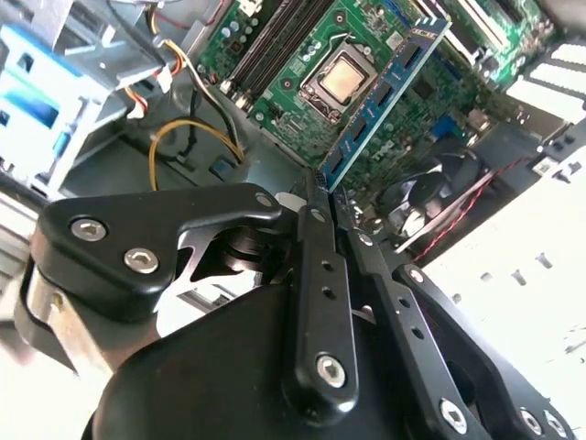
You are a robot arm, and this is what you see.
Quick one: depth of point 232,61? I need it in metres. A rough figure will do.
0.35 meters.
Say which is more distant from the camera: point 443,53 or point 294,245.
Point 443,53.
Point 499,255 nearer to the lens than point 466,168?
No.
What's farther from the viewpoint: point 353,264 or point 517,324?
Point 517,324.
